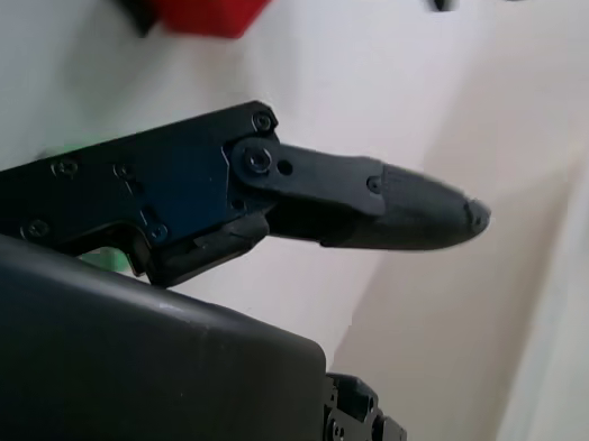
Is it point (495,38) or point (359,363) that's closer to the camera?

Point (359,363)

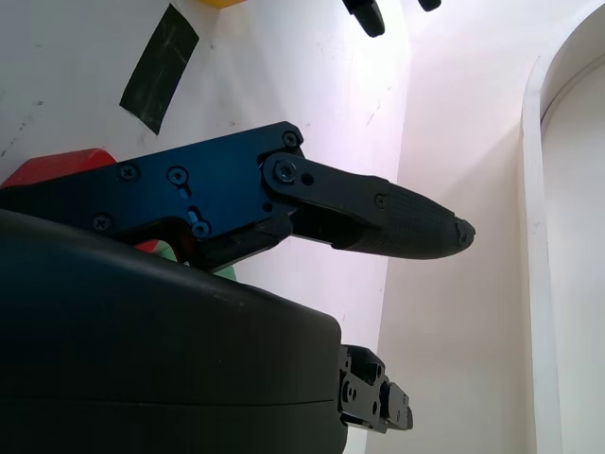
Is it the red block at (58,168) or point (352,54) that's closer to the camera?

The red block at (58,168)

